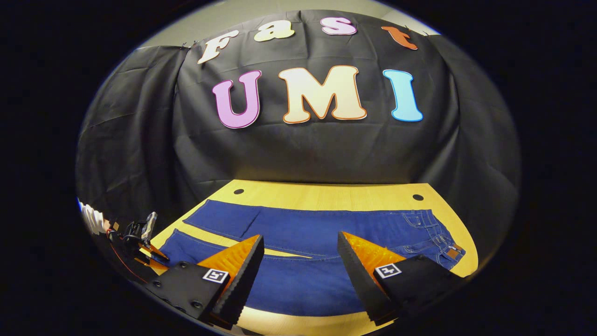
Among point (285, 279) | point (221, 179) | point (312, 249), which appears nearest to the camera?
point (285, 279)

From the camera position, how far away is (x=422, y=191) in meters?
0.508

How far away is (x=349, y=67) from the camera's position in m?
0.478

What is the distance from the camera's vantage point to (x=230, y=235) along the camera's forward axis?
401 mm

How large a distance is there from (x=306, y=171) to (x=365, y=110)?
0.406 m

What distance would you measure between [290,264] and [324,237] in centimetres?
13.1

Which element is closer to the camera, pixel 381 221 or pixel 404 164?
pixel 381 221

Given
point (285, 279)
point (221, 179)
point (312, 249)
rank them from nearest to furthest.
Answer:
1. point (285, 279)
2. point (312, 249)
3. point (221, 179)

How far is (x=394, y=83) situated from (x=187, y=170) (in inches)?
50.20

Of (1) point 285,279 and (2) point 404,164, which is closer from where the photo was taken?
(1) point 285,279

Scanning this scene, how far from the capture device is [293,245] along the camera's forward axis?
364 mm

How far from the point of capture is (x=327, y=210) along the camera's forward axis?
50.4 cm

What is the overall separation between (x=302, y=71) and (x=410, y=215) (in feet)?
2.533

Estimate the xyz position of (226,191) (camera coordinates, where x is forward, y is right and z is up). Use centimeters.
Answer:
(69.9, -37.5, -11.5)

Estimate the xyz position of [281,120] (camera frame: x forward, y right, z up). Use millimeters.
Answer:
(602, -74, 249)

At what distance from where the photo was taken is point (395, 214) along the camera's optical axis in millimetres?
415

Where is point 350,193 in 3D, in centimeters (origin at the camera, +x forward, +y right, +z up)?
(59.5, 21.8, -10.3)

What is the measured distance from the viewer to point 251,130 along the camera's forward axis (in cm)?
63.9

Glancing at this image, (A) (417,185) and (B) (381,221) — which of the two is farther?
(A) (417,185)

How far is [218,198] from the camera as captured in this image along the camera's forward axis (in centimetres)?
63.5

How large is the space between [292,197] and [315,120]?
377 mm

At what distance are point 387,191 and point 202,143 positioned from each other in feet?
3.230

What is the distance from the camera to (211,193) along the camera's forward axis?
826mm
